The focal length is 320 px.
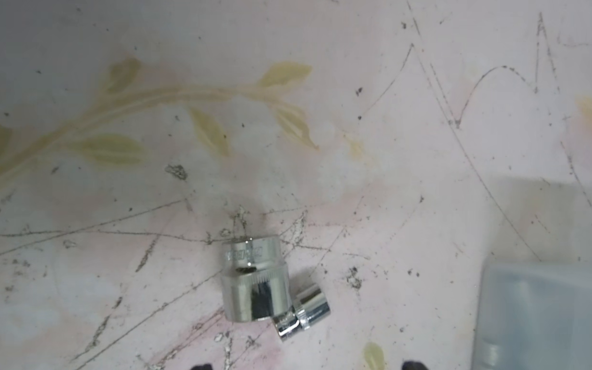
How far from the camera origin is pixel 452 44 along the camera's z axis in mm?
200

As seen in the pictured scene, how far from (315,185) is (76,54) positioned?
0.120 meters

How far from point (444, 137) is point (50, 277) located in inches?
8.57

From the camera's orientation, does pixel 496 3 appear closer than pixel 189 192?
No

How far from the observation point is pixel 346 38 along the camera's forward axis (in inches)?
7.05

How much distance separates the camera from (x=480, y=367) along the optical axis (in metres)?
0.206

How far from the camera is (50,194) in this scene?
14.1 cm

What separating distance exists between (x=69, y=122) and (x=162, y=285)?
0.078 meters

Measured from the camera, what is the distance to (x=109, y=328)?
14.9cm

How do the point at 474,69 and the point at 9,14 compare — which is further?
the point at 474,69

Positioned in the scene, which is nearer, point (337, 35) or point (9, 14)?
point (9, 14)

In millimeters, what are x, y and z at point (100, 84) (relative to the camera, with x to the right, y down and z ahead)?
(-85, -40, 145)

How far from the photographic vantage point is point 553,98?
0.228 meters

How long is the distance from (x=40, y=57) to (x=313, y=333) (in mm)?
176

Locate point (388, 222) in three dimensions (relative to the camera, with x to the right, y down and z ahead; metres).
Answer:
(0.056, 0.022, 0.191)

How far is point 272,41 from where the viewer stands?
0.167 metres

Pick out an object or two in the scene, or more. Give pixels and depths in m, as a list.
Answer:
- large socket (248, 286): 0.137 m
- small socket (304, 313): 0.160 m
- worktop (53, 343): 0.143 m

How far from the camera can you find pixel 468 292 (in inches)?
8.37
